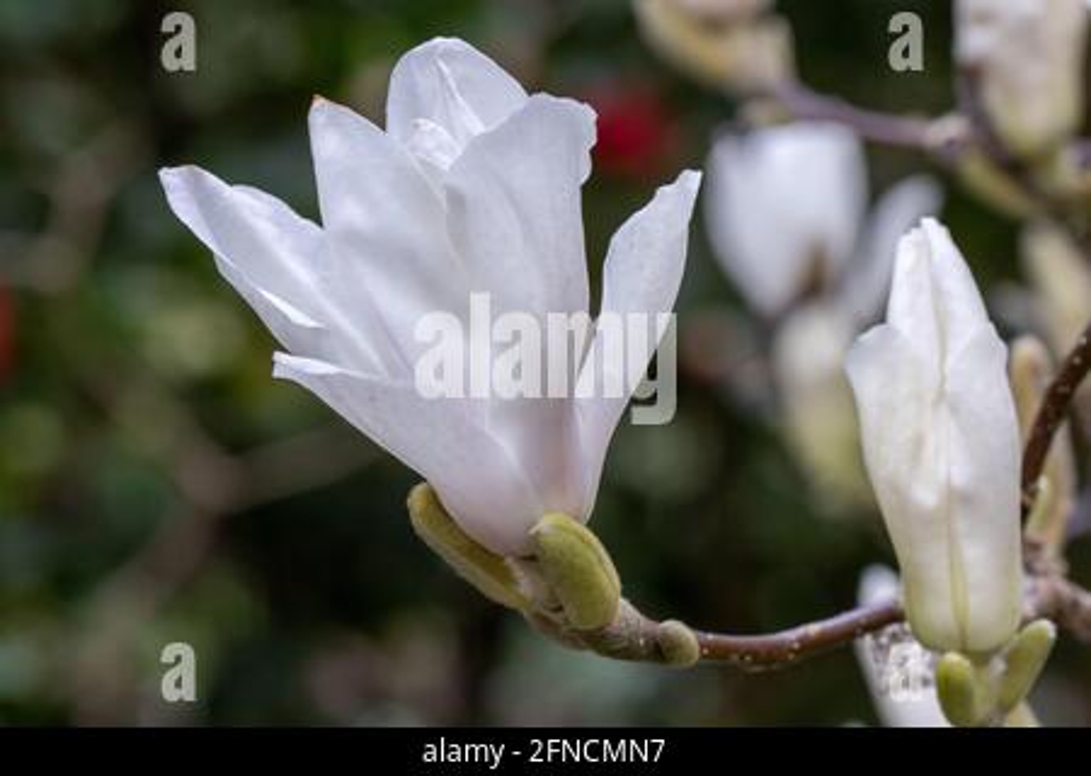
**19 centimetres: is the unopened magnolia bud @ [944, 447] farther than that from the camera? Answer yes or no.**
yes

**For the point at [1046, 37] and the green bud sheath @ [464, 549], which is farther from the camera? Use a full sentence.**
Looking at the point at [1046, 37] and the green bud sheath @ [464, 549], the one further back is the point at [1046, 37].

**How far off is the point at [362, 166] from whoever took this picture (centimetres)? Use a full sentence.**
The image puts the point at [362, 166] at a depth of 44.6 centimetres.

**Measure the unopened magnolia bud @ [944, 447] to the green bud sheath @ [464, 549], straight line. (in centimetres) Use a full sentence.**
Measured in 3D, the distance from the unopened magnolia bud @ [944, 447] to the green bud sheath @ [464, 549] is 7.2 centimetres.

